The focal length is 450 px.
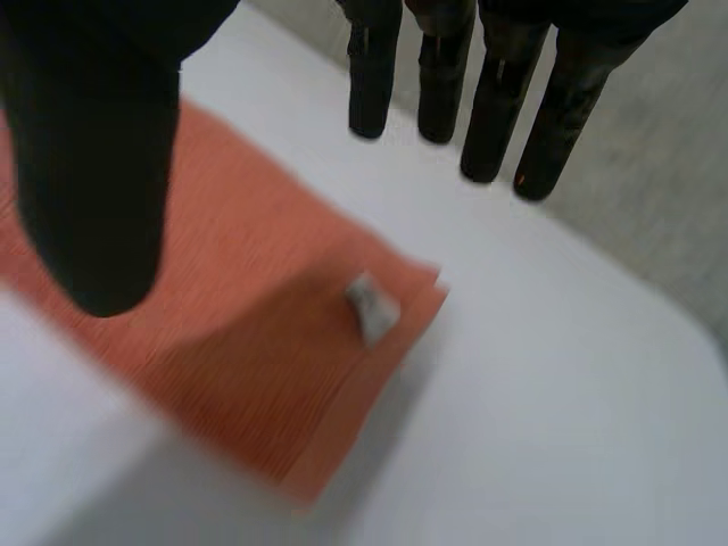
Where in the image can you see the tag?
[371,306]

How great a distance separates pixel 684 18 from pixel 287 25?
51.7 centimetres

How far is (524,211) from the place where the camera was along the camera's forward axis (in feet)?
1.961

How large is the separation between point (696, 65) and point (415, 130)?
12.65 inches

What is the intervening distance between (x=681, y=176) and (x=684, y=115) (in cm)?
7.1

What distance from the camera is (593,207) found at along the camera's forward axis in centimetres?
59.1

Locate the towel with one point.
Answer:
(228, 340)

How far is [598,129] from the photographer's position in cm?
55.4

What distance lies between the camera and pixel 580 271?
1.779 ft

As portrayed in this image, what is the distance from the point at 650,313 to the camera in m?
0.541

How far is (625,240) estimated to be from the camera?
588mm

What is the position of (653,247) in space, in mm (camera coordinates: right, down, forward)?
(380, -28, 576)

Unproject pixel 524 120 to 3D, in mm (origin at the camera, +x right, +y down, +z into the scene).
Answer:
(216, -195, 584)

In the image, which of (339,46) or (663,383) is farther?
(339,46)

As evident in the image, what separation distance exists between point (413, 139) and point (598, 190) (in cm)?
25.0

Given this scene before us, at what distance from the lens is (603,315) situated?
0.481m

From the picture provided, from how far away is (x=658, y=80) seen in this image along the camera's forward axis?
51.0 centimetres
